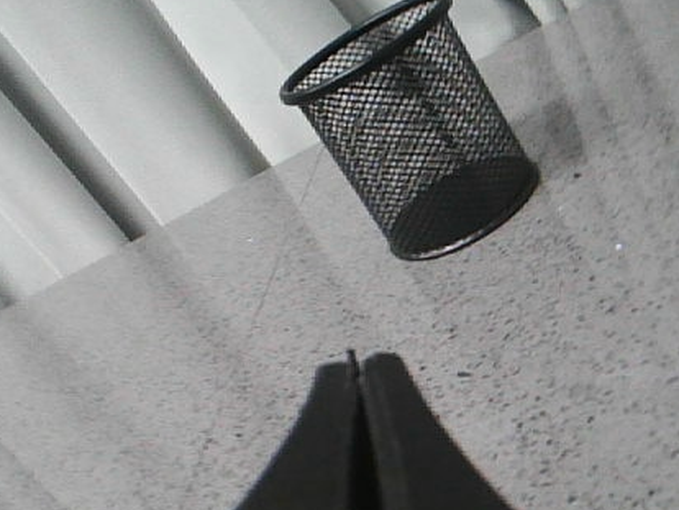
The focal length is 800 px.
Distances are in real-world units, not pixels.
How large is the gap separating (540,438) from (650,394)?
0.033m

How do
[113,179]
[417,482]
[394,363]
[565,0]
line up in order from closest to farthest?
[417,482], [394,363], [565,0], [113,179]

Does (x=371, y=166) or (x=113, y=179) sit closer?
(x=371, y=166)

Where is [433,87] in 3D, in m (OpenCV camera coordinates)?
(0.039, -0.070, 0.330)

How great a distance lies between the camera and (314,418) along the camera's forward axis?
0.095m

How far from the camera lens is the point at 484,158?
348 mm

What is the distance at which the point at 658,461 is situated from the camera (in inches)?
8.11

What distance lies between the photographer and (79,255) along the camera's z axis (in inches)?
29.31

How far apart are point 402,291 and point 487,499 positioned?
28.0 cm

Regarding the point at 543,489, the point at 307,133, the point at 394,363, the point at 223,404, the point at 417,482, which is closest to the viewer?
the point at 417,482

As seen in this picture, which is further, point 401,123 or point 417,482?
point 401,123

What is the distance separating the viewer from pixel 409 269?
36.9 centimetres

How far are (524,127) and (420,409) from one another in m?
0.358

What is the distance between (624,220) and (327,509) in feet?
0.829

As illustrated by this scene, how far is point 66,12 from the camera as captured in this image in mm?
633

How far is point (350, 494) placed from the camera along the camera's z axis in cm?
8.0

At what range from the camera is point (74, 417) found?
1.477 feet

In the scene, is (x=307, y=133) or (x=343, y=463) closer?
(x=343, y=463)

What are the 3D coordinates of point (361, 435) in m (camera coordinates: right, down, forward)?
(0.002, 0.020, 0.091)

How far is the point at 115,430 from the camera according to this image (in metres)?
0.407

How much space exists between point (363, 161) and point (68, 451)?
214mm

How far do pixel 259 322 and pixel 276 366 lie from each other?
5.3 cm

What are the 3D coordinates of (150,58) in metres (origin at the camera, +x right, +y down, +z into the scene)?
(-0.154, -0.160, 0.651)
